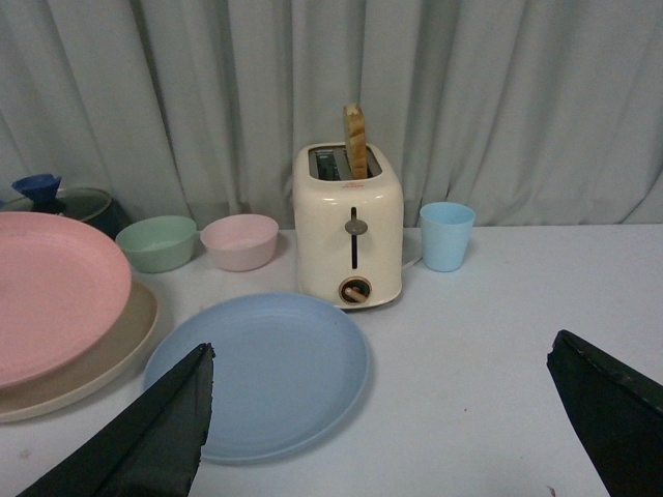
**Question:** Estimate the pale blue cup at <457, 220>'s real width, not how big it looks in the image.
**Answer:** 65 mm

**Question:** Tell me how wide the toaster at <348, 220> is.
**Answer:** 125 mm

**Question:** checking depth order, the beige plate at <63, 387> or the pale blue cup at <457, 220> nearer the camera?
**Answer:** The beige plate

